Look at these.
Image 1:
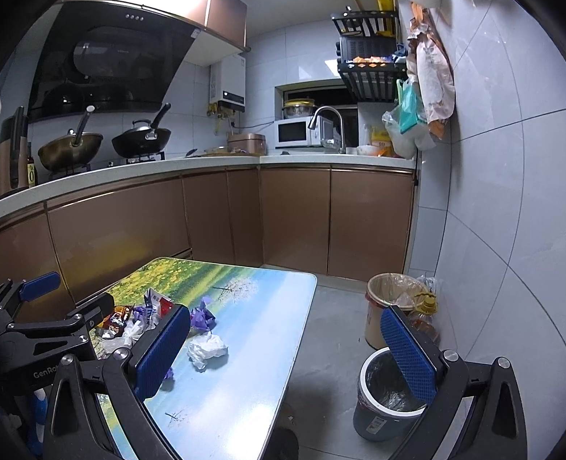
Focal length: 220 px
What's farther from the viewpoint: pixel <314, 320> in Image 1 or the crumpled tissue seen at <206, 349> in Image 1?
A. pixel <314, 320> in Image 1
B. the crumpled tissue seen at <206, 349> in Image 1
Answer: A
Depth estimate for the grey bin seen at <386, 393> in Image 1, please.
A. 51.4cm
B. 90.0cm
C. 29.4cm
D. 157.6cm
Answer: A
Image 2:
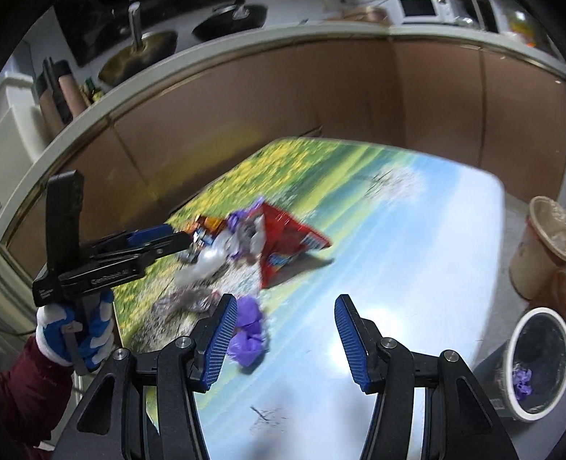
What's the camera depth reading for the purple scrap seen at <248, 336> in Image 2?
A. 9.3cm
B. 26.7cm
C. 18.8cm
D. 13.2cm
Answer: C
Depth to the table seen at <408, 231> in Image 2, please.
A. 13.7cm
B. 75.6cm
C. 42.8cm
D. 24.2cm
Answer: D
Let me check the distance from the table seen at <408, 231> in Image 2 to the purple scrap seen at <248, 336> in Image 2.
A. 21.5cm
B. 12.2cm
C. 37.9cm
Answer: A
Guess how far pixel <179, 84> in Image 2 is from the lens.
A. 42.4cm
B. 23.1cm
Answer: A
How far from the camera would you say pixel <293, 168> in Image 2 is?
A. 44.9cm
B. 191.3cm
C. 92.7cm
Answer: A
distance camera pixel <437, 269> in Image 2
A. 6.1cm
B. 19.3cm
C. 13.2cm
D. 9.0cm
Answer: B
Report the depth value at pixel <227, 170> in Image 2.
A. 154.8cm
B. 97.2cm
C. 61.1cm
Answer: C
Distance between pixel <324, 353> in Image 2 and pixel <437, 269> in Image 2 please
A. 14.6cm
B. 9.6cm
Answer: A
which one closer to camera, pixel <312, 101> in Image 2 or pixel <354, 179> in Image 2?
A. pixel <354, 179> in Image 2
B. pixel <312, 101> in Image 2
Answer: A
